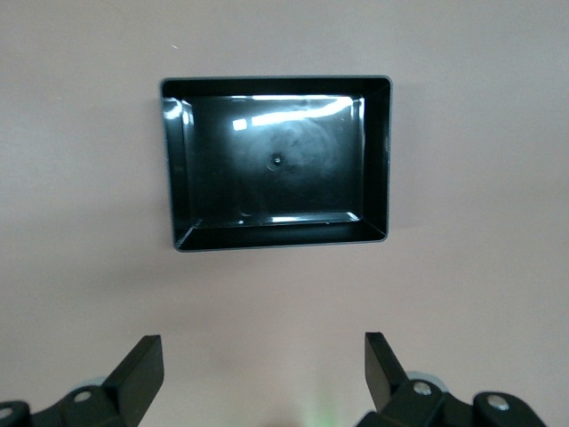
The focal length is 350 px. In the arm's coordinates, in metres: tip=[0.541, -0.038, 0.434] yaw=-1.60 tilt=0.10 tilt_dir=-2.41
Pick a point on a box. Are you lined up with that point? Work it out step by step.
Box: pixel (378, 159)
Going straight down, the gripper lands at: (260, 202)
Gap right in the image ≈ 0.188 m
Gap up in the image ≈ 0.073 m
Image right, in the arm's axes = (cos(yaw), sin(yaw)) = (cos(-1.60), sin(-1.60)) = (-0.029, -1.000)
Image up, in the arm's axes = (-sin(yaw), cos(yaw)) = (1.000, -0.029)
Move = gap right × image right + gap up × image up = 0.188 × (-0.029, -1.000) + 0.073 × (1.000, -0.029) = (0.068, -0.190) m
Target = tip + move = (0.541, -0.038) + (0.068, -0.190) = (0.609, -0.228) m
Length of the move = √(0.068² + (-0.190)²) = 0.202 m
Lined up (within 0.02 m)? 0.202 ≥ 0.02, so no
